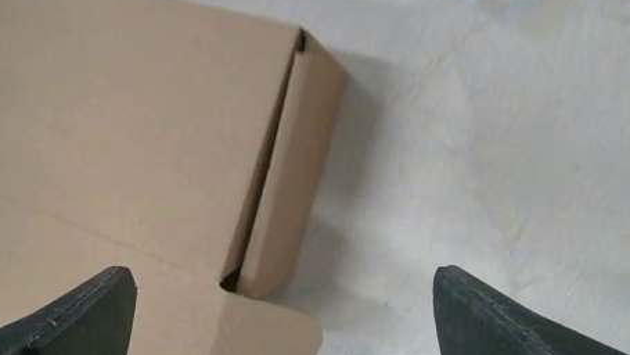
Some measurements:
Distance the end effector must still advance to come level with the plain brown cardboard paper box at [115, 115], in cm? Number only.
9.0
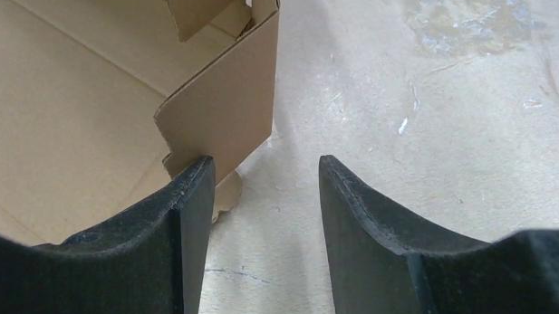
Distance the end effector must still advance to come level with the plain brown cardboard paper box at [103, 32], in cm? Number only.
10.4
